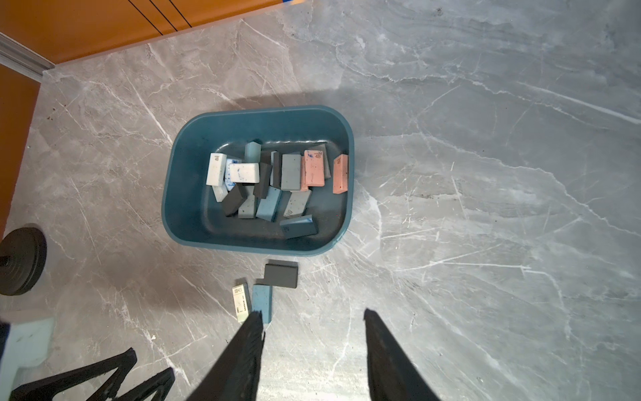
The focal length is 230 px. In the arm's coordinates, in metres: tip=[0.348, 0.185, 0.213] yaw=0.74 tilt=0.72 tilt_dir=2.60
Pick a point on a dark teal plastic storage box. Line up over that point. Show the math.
Dark teal plastic storage box: at (288, 130)
Spot straight below the gripper: (353, 275)
Gap right in the image ~ -0.081 m
Gap up in the image ~ 0.181 m
Image right, in the arm's axes = (cos(yaw), sin(yaw)) = (cos(0.74), sin(0.74)) = (0.738, 0.674)
Image up, in the arm's axes = (-sin(yaw), cos(yaw)) = (-0.674, 0.738)
Move = gap right * image right + gap up * image up = -0.081 * (0.738, 0.674) + 0.181 * (-0.674, 0.738) = (-0.182, 0.079) m
New position = tip + move = (0.348, 0.185) + (-0.182, 0.079) = (0.166, 0.264) m
Distance to move = sqrt((-0.182)**2 + 0.079**2) = 0.198 m
Lined up already (within 0.02 m)? 0.198 >= 0.02, so no
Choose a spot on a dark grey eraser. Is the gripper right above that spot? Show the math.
Dark grey eraser: at (237, 196)
Spot straight below the gripper: (353, 275)
Gap right in the image ~ -0.154 m
Gap up in the image ~ 0.096 m
Image right, in the arm's axes = (cos(yaw), sin(yaw)) = (cos(0.74), sin(0.74)) = (0.738, 0.674)
Image up, in the arm's axes = (-sin(yaw), cos(yaw)) = (-0.674, 0.738)
Move = gap right * image right + gap up * image up = -0.154 * (0.738, 0.674) + 0.096 * (-0.674, 0.738) = (-0.178, -0.033) m
New position = tip + move = (0.348, 0.185) + (-0.178, -0.033) = (0.170, 0.152) m
Distance to move = sqrt((-0.178)**2 + (-0.033)**2) = 0.181 m
Lined up (within 0.02 m)? 0.181 >= 0.02, so no
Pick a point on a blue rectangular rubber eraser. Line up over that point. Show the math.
Blue rectangular rubber eraser: at (261, 299)
Spot straight below the gripper: (353, 275)
Gap right in the image ~ -0.119 m
Gap up in the image ~ -0.031 m
Image right, in the arm's axes = (cos(yaw), sin(yaw)) = (cos(0.74), sin(0.74)) = (0.738, 0.674)
Image up, in the arm's axes = (-sin(yaw), cos(yaw)) = (-0.674, 0.738)
Move = gap right * image right + gap up * image up = -0.119 * (0.738, 0.674) + (-0.031) * (-0.674, 0.738) = (-0.067, -0.103) m
New position = tip + move = (0.348, 0.185) + (-0.067, -0.103) = (0.281, 0.082) m
Distance to move = sqrt((-0.067)**2 + (-0.103)**2) = 0.123 m
Lined up already (within 0.02 m)? 0.123 >= 0.02, so no
